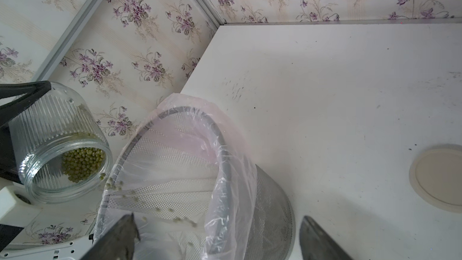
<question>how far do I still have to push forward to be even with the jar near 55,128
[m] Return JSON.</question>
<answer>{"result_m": 0.118}</answer>
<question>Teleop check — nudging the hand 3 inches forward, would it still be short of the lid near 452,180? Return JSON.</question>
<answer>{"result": true}</answer>
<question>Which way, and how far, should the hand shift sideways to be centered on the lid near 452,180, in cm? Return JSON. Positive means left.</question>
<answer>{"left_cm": -34.1}</answer>
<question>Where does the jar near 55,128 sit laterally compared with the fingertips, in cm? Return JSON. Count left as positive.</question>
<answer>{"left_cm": 17.0}</answer>
